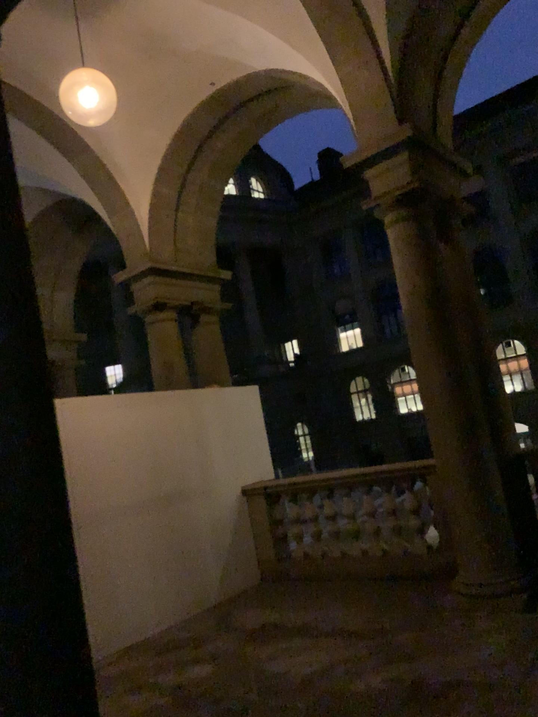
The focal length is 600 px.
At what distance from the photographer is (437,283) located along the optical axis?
15.1 feet

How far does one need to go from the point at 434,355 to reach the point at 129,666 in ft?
10.3

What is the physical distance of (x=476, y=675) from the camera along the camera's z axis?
10.5ft

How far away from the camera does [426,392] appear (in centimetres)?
450

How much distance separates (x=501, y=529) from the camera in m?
4.23

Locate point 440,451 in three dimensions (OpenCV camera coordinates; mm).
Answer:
(1266, 737, 4410)

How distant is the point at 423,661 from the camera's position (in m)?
3.46

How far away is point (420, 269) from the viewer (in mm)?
4590

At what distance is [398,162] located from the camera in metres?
4.62

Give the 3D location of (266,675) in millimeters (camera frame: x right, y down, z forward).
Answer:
(-9, 2000, 3699)

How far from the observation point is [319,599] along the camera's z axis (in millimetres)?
4988

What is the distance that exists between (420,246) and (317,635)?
9.66 ft

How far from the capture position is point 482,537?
4.26m

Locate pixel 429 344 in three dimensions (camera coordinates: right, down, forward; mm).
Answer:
(1206, -47, 4492)
